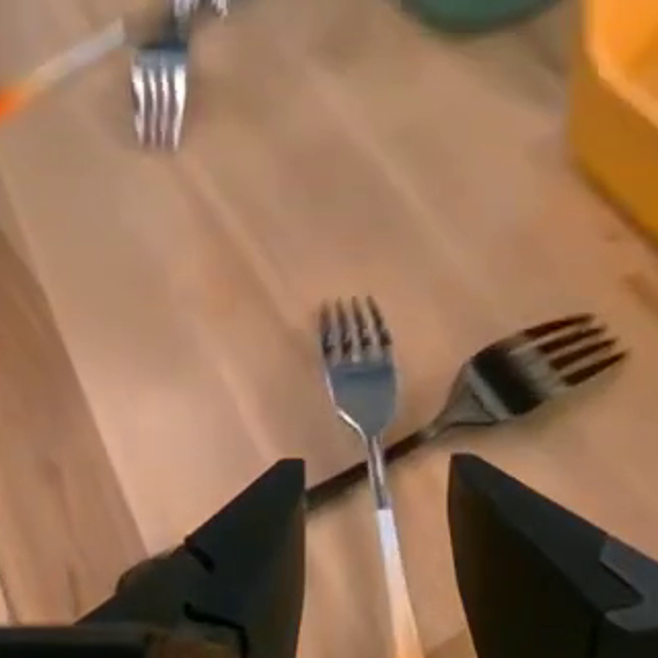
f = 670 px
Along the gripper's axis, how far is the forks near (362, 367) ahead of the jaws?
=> ~102 mm
